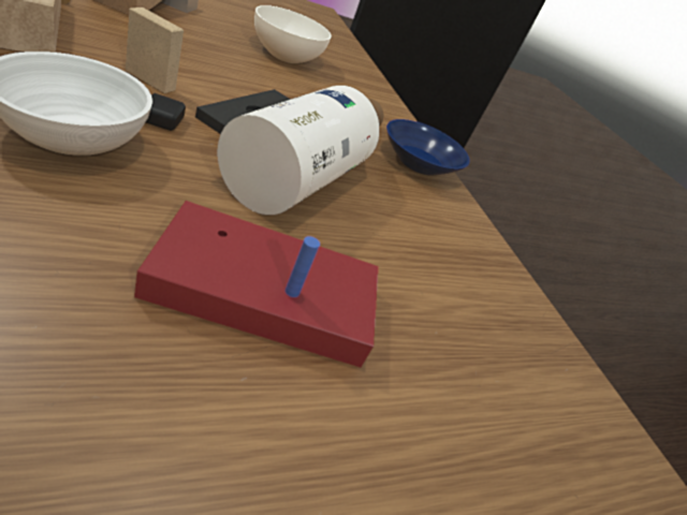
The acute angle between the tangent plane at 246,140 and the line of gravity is 0 degrees.
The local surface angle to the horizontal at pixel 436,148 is 42 degrees.
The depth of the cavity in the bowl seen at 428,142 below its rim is 2 cm.
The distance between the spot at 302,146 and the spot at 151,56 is 20 cm.
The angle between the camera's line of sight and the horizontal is 37 degrees.
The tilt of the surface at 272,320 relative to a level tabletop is 89 degrees.
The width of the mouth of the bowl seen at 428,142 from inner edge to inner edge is 9 cm.
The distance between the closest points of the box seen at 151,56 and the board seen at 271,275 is 18 cm.
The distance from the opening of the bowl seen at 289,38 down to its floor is 3 cm.
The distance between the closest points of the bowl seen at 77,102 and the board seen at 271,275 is 6 cm.
